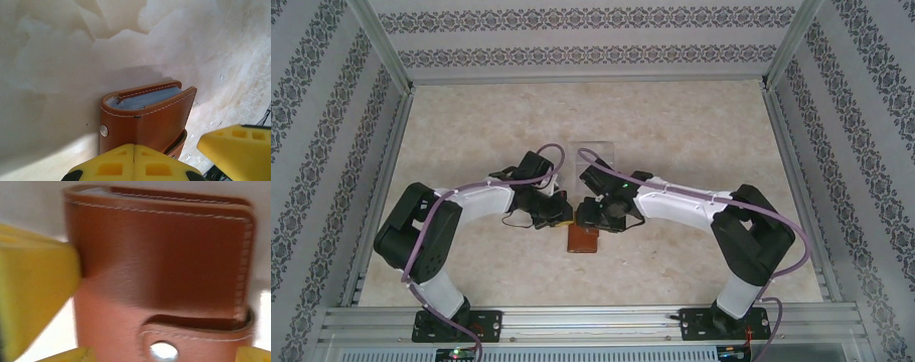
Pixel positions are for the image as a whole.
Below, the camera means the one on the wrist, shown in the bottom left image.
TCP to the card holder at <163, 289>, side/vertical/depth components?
Looks like 0.0 cm to the left, 1.4 cm up and 1.8 cm forward.
